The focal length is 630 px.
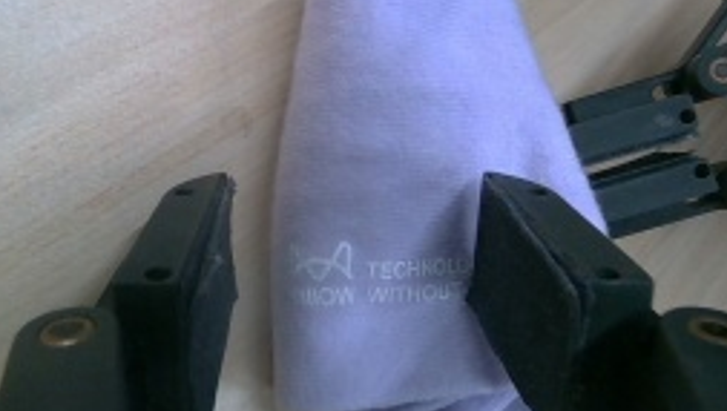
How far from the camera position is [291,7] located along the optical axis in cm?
12.5

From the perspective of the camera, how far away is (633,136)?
134mm

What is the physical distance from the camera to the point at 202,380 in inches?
2.96

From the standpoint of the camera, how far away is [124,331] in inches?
2.66

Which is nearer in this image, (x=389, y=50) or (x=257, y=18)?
(x=389, y=50)

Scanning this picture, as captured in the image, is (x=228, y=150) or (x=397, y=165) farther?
(x=228, y=150)

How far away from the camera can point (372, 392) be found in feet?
0.309

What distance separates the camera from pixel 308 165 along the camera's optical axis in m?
0.100

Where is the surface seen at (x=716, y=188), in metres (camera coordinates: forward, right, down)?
(0.135, 0.072, -0.004)

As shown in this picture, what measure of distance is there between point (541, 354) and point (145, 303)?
47mm

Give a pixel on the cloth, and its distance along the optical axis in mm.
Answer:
(406,127), 93 mm

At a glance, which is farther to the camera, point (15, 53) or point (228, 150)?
point (228, 150)

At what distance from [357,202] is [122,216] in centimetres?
4.1

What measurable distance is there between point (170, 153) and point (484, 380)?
0.064m

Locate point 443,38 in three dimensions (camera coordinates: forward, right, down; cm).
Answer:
(9.7, 1.2, -2.6)

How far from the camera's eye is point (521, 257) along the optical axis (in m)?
0.081

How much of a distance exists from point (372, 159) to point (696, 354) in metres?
0.047

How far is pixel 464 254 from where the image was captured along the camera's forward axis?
0.316ft
